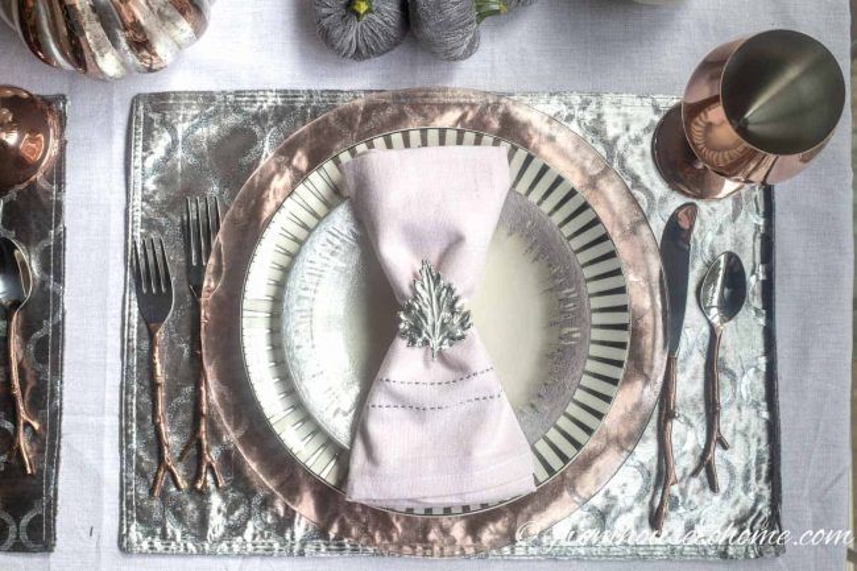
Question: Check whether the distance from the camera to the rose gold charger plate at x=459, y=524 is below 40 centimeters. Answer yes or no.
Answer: no

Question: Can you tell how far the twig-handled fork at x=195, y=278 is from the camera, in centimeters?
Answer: 84.0 centimeters

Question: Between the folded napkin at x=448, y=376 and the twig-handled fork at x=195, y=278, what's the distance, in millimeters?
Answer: 203 millimeters

